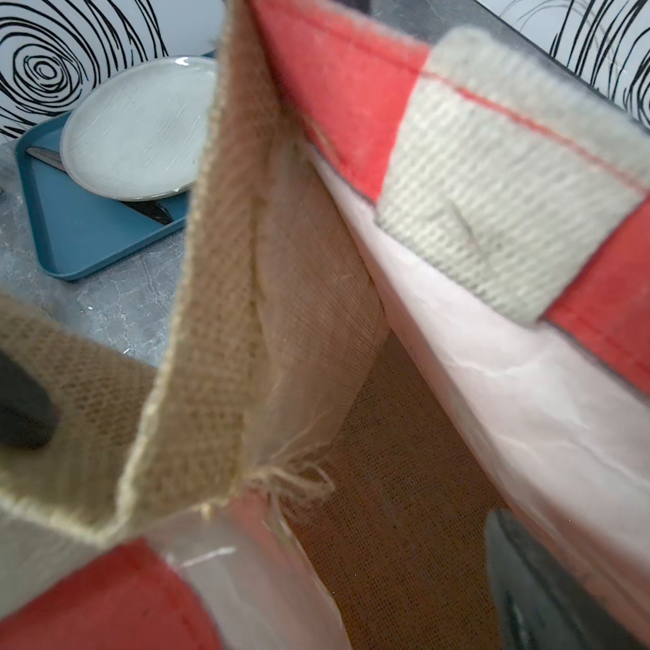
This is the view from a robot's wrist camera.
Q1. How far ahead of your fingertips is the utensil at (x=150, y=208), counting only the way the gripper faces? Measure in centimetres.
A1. 30.9 cm in the pointing direction.

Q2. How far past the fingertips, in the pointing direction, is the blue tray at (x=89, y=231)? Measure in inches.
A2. About 11.6 in, forward only.

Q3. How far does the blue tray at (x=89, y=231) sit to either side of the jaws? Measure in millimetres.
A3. About 266 mm left, I think.

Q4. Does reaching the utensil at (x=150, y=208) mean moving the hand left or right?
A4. That's left.

